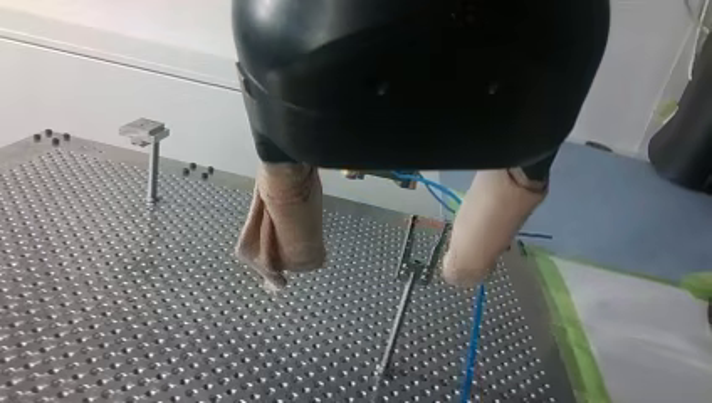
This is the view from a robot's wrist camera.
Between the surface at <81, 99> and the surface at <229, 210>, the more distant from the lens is the surface at <81, 99>.
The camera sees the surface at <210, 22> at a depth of 1375 mm.
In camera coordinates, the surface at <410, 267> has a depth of 443 mm.
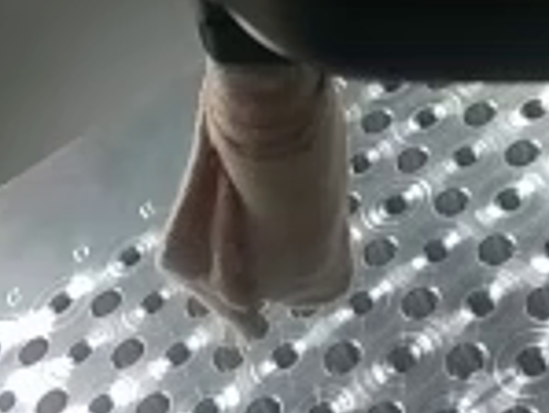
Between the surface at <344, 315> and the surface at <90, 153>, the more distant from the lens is the surface at <90, 153>.
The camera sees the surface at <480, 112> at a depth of 268 mm.
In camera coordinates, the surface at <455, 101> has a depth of 275 mm.
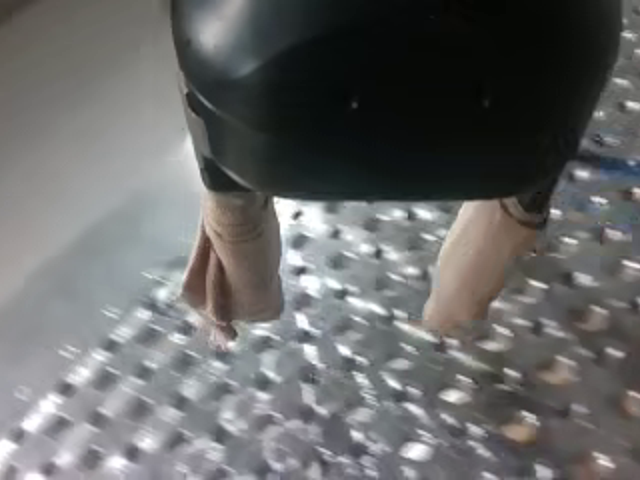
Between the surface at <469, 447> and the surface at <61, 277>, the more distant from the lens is the surface at <61, 277>.
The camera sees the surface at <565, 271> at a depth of 191 mm.
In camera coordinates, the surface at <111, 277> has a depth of 238 mm.
